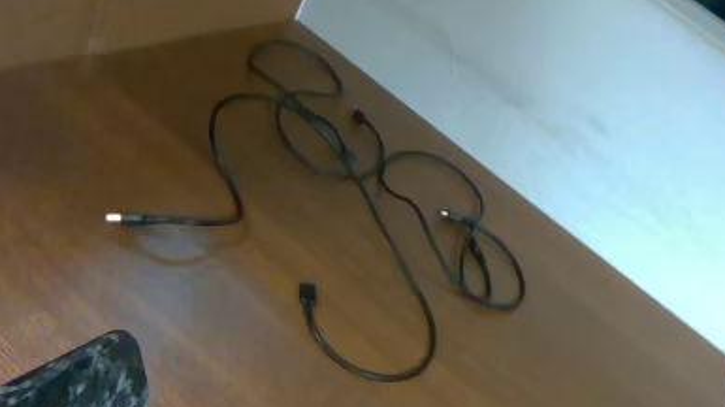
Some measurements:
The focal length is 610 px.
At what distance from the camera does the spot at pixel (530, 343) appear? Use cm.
72
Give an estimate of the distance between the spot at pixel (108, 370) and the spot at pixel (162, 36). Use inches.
32
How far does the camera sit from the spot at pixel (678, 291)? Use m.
0.91
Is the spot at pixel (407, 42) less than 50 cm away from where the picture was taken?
No.
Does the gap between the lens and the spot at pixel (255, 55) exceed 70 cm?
Yes.
